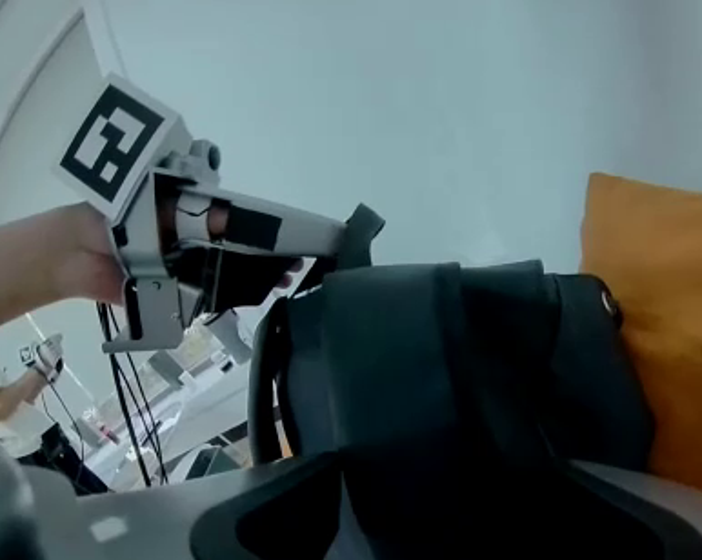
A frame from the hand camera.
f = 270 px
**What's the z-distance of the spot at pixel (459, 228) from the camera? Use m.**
1.045 meters.

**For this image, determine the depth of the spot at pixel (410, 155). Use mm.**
1035 millimeters.

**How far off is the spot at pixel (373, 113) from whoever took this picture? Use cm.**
100.3 centimeters.

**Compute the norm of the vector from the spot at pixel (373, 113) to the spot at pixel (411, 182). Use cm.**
29.8 centimeters.

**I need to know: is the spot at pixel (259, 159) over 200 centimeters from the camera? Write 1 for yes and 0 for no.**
0

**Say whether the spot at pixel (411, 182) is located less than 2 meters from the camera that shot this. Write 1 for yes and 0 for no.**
1

